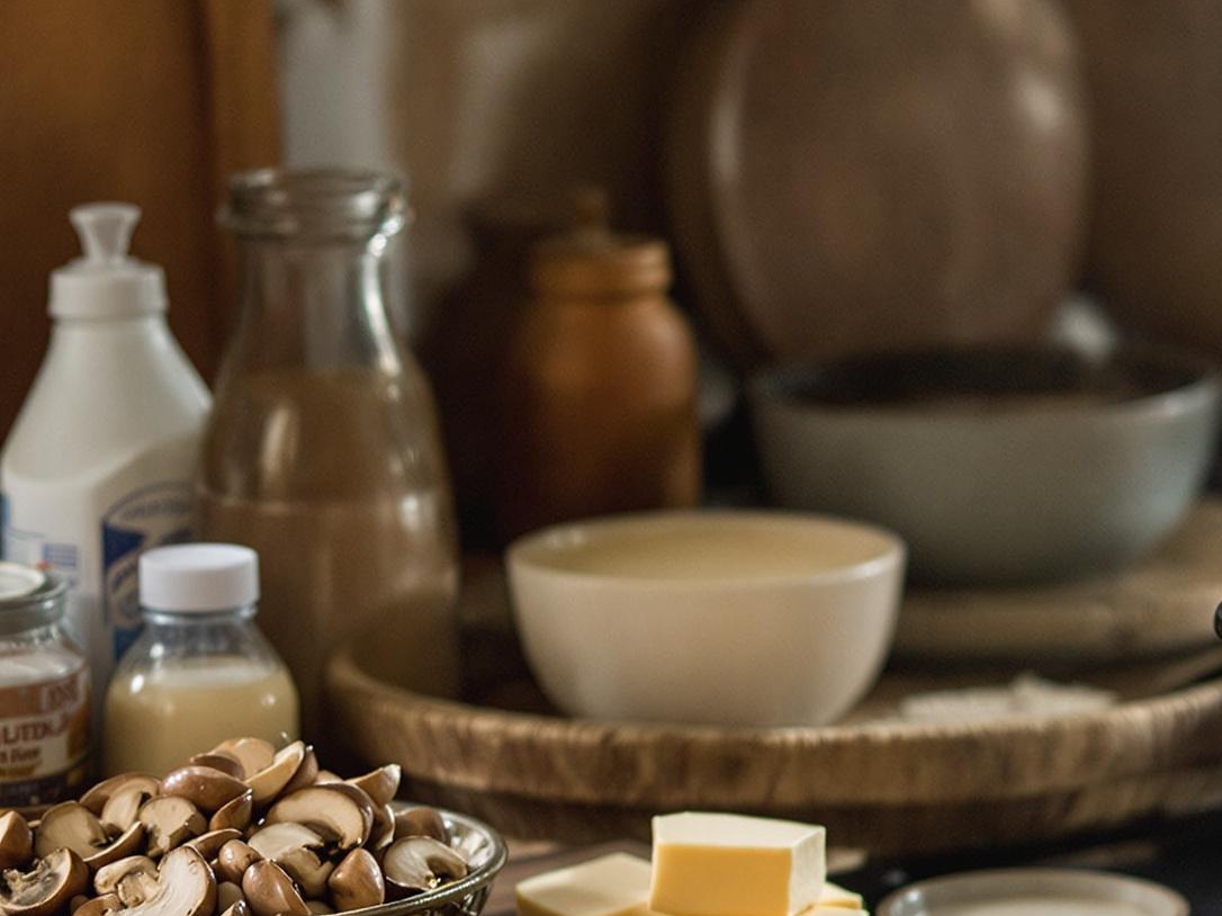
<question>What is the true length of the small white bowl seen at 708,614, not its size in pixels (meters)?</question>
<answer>It's 0.15 m long.</answer>
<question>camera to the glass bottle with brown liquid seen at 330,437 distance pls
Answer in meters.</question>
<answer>That's 1.80 m.</answer>
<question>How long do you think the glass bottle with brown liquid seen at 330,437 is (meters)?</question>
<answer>close to 0.20 m</answer>
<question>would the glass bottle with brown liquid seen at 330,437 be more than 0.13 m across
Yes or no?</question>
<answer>no</answer>
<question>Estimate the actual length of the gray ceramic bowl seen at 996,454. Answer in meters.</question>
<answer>Roughly 0.19 m at its longest.</answer>
